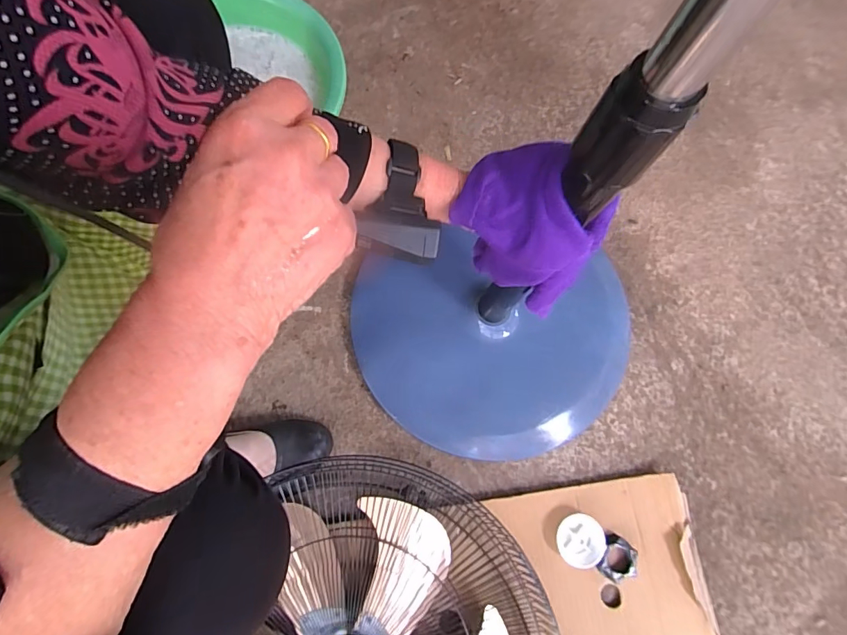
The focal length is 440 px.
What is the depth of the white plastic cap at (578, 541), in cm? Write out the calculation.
Edges: (580, 512), (580, 570)
Physical span: about 7.8 cm
Span in pixels = 570 - 512 = 58 px
Depth = focal length * physical span / span in pixels = 440 * 7.8 / 58 = 59.2 cm
